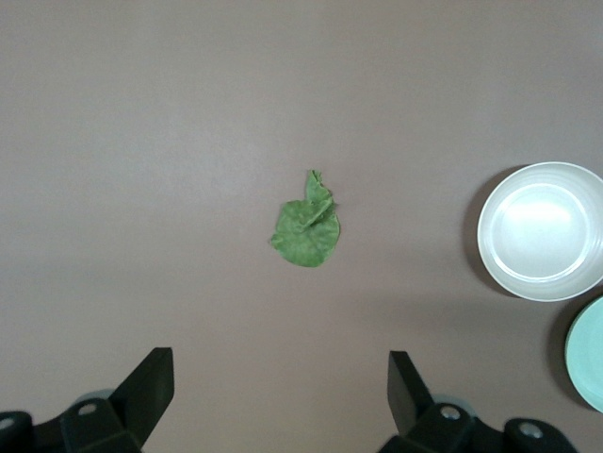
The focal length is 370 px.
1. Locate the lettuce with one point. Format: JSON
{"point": [306, 231]}
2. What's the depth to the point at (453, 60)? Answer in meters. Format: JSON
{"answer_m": 0.521}
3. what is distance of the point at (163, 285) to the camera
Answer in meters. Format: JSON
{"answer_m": 0.571}
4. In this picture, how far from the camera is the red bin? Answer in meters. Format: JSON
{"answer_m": null}
